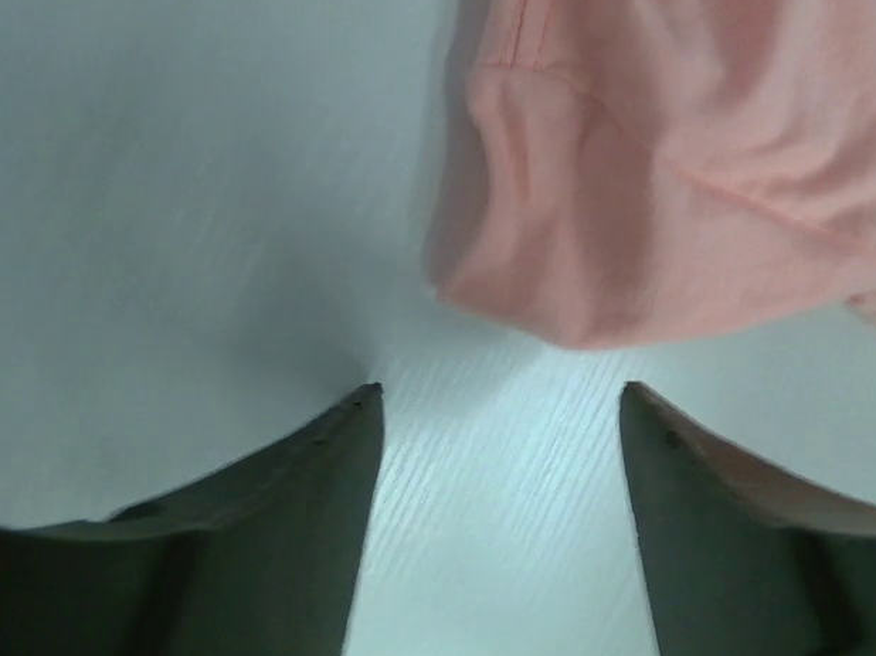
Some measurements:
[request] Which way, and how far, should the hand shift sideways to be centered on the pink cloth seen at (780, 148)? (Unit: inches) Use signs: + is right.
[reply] 2.7
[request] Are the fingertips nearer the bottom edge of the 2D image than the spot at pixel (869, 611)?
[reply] no
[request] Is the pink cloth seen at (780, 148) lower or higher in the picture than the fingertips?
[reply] higher
